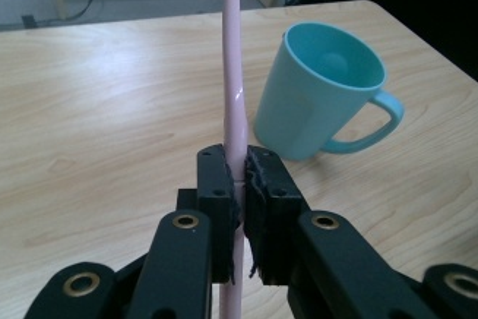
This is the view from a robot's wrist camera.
How far off is the teal cup from whoever took this picture? (Unit: inches) Reply in plain English.

9.6 inches or so.

Is the teal cup's width under 2 inches? (yes/no)

no

